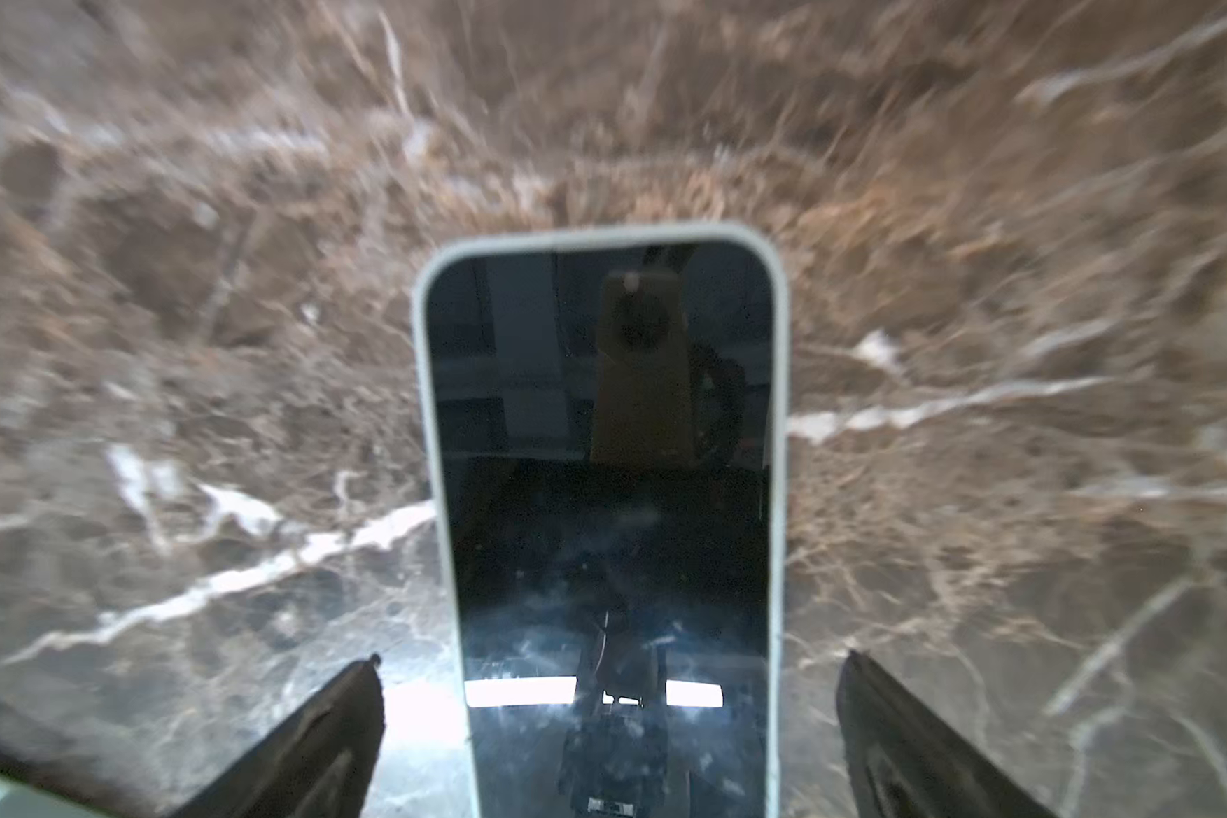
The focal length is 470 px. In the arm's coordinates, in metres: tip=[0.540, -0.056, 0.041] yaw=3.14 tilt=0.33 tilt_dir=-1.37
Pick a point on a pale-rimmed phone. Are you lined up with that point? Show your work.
Pale-rimmed phone: pixel (607, 473)
Going straight down, the gripper lands at: (610, 623)
Offset right in the picture ≈ -0.001 m
Offset up in the picture ≈ 0.035 m
Picture right, in the arm's axes = (cos(yaw), sin(yaw)) = (cos(3.14), sin(3.14)) = (-1.000, 0.002)
Picture up, in the arm's axes = (-sin(yaw), cos(yaw)) = (-0.002, -1.000)
Move = offset right · picture right + offset up · picture up = -0.001 · (-1.000, 0.002) + 0.035 · (-0.002, -1.000) = (0.001, -0.035) m
Goal = tip + move = (0.540, -0.056) + (0.001, -0.035) = (0.541, -0.091) m
Length of the move = √(0.001² + (-0.035)²) = 0.035 m
Lined up (within 0.02 m)? 0.035 ≥ 0.02, so no
